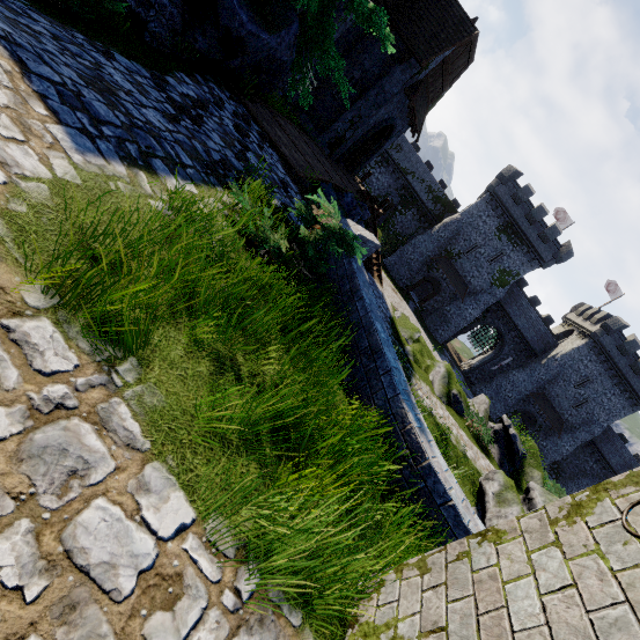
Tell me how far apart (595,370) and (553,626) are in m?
49.0

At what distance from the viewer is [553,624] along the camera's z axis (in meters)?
1.69

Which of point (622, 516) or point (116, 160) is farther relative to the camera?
point (116, 160)

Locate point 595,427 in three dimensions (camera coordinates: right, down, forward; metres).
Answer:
(31.89, 12.46, 41.00)

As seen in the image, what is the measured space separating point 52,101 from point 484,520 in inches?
500

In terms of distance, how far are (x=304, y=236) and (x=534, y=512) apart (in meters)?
4.15

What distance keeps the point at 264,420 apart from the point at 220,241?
81.6 inches

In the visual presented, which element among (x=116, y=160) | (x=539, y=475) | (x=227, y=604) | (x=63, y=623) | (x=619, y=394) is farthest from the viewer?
(x=619, y=394)

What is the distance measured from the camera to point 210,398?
8.97 ft

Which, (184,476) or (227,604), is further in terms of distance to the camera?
(184,476)

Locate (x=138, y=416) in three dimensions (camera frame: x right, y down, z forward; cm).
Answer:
(-110, 59, 230)

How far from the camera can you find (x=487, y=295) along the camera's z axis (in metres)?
42.0

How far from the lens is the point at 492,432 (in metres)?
17.7

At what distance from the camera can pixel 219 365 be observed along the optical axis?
3.16 metres

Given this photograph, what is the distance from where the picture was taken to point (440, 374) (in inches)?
682

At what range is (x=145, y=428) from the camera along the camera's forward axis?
228 centimetres

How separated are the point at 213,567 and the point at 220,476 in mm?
542

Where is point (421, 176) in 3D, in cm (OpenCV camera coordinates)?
(1234, -1717, 4433)

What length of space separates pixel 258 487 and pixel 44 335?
167 centimetres

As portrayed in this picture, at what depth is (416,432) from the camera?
4.13m

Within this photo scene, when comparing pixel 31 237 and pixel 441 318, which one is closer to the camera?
pixel 31 237

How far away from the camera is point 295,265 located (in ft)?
18.4

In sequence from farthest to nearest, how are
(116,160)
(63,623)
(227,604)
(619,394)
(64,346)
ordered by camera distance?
(619,394) → (116,160) → (64,346) → (227,604) → (63,623)
